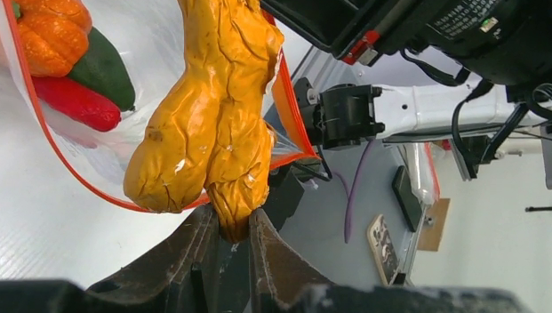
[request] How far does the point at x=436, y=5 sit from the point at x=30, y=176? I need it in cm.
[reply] 32.9 cm
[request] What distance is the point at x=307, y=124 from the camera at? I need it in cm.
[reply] 57.1 cm
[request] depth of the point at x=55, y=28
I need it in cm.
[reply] 26.7 cm
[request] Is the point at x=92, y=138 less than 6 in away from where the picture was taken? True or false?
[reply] false
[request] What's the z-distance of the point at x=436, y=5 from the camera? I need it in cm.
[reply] 17.6 cm
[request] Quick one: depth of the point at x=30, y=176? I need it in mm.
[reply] 319 mm
